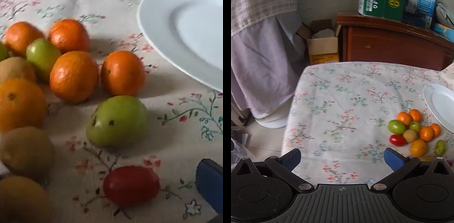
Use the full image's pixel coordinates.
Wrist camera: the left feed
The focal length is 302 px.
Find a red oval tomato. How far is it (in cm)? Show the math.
Location: (130, 184)
Endpoints: (103, 191), (158, 180)
Size in pixels = √((158 - 103)² + (191 - 180)²) = 56 px
Actual size ≈ 2.7 cm
Distance from the camera = focal length × actual size / size in pixels = 302 × 2.7 / 56 = 14.6 cm
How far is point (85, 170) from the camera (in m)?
0.156
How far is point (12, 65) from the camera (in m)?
0.189
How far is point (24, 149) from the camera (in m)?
0.140
